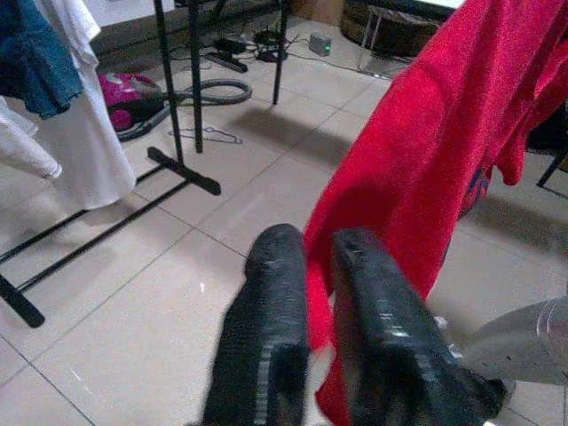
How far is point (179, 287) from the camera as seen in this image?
1015 mm

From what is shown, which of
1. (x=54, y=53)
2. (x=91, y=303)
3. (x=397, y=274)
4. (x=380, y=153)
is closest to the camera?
(x=397, y=274)

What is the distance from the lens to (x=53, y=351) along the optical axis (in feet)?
2.85

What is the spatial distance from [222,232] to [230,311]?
3.673 ft

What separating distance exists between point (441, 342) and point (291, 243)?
36 mm

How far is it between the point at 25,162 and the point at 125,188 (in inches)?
13.52

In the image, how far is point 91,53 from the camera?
747 millimetres

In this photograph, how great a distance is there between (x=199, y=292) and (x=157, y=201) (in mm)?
410

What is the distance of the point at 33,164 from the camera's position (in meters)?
0.74

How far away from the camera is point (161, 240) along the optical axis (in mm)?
1132

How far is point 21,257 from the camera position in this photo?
1055mm

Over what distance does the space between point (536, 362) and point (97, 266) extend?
3.431 ft

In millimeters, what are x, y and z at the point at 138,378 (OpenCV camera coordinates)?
(-337, 385, 838)

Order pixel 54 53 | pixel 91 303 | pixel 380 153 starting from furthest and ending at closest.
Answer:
pixel 91 303, pixel 54 53, pixel 380 153

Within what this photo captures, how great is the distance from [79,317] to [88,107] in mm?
528

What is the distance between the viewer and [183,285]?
1.02m

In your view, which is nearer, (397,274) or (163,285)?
(397,274)

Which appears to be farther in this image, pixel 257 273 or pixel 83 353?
pixel 83 353

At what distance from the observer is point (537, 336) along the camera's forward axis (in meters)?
0.45

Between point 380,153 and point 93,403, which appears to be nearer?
point 380,153

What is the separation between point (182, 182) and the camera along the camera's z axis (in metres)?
1.34

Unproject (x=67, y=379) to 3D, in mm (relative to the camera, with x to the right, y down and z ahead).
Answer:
(-498, 382, 828)

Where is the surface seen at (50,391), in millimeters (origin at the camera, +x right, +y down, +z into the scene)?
(-524, 401, 810)
